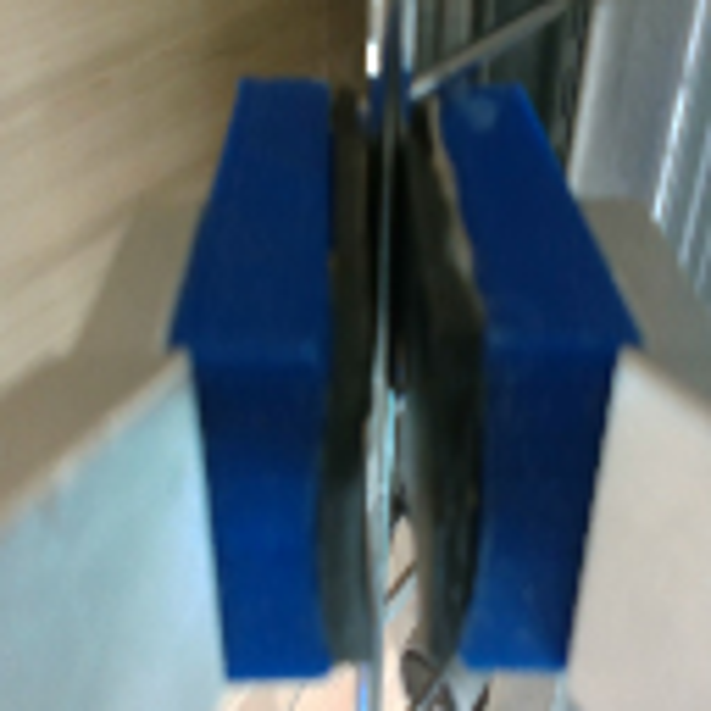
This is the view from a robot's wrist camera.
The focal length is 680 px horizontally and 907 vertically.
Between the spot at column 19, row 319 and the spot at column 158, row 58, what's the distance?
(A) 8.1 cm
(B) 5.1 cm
B

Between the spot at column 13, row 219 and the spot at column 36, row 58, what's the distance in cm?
2.3 cm

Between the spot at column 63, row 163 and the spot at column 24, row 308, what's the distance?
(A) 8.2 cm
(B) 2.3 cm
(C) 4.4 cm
B

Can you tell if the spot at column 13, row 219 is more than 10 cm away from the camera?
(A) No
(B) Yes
B

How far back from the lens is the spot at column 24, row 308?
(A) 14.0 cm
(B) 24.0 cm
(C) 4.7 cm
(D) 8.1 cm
A

